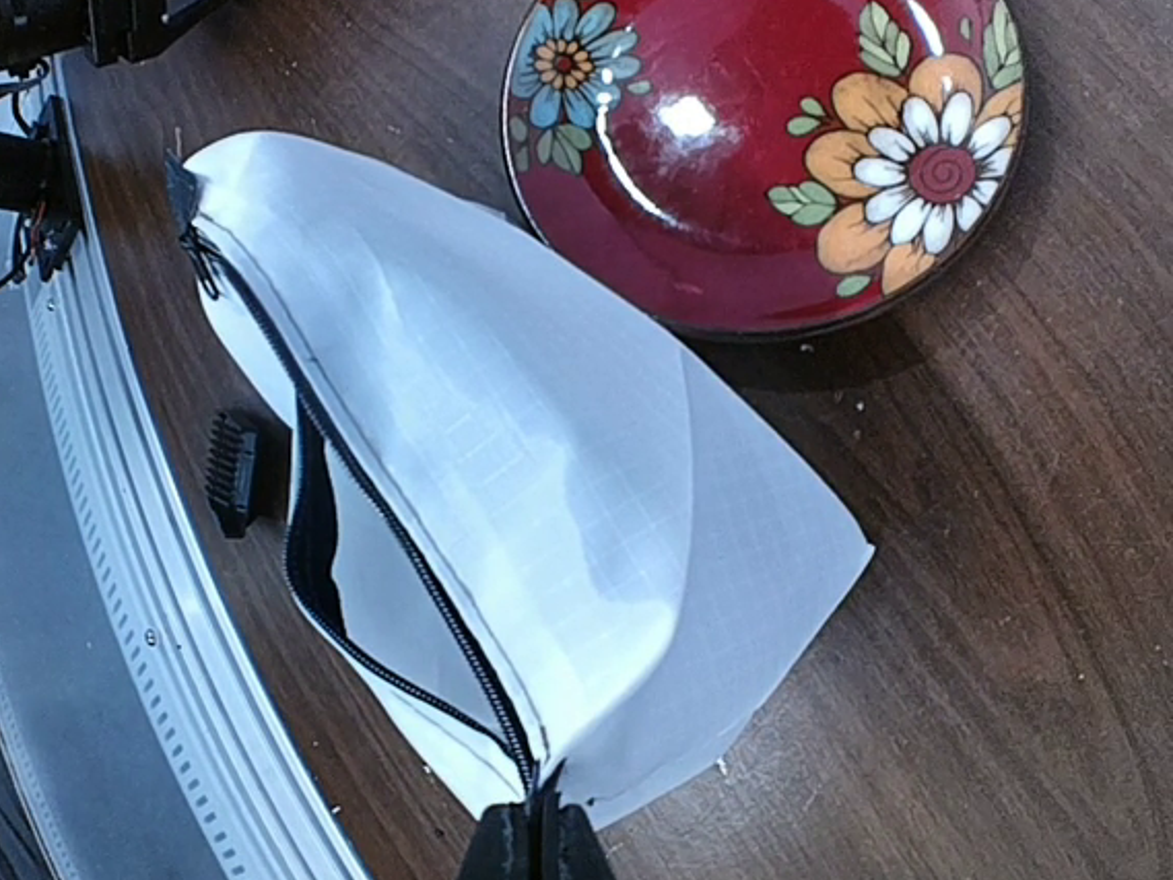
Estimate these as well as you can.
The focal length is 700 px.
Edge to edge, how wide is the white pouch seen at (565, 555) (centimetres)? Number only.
8.7
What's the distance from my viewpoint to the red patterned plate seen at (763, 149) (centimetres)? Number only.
17.7
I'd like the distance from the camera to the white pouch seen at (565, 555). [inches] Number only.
4.3
